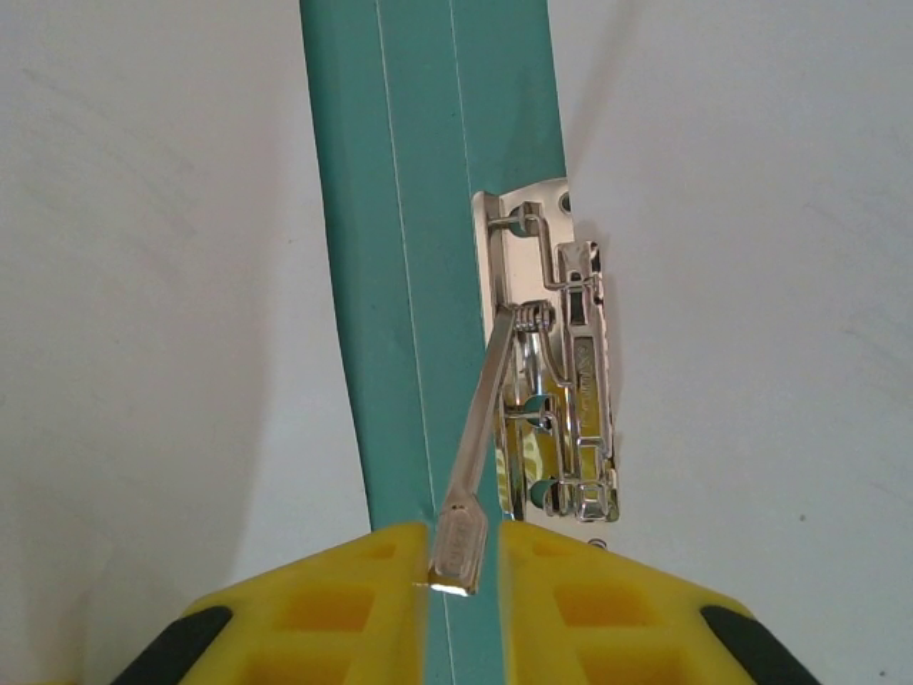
**Question:** After a 3.1 centimeters push forward along its pointing axis, is the end effector still shy of the metal clip at (571, 371)? Format: JSON
**Answer:** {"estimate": true}

**Question:** Would a move to the left bring the gripper in line with the metal clip at (571, 371)? Format: JSON
**Answer:** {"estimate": false}

